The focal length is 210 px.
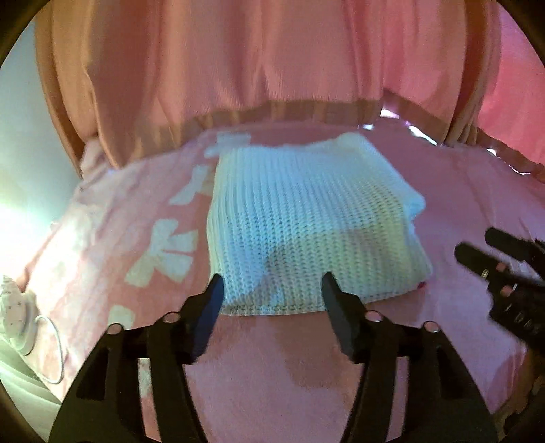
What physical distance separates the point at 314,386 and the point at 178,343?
0.444 ft

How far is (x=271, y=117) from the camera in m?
0.44

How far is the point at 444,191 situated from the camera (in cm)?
28.4

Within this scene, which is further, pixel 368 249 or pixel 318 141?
pixel 318 141

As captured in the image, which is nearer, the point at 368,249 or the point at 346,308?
the point at 346,308

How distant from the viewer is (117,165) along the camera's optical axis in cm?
37.6

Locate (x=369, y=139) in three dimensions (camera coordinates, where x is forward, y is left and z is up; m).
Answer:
(0.408, -0.215, 0.183)

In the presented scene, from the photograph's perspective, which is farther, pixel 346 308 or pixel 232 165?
pixel 232 165

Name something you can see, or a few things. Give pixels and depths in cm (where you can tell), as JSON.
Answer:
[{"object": "pink curtain", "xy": [238, 61], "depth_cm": 31.6}, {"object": "cord", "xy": [59, 346]}, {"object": "folded white knit garment", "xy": [307, 225], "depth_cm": 17.6}, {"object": "pink blanket", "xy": [307, 375], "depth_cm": 14.2}]

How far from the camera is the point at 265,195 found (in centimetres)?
19.8

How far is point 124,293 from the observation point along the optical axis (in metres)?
0.20

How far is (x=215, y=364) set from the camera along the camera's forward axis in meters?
0.15

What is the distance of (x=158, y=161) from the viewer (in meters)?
0.40

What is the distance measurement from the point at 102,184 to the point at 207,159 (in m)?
0.28

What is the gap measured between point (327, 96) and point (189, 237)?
39.1 centimetres

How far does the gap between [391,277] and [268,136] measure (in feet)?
1.26

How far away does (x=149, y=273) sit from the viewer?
22.0 centimetres

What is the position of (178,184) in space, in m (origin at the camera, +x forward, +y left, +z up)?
(0.346, 0.168, 0.067)
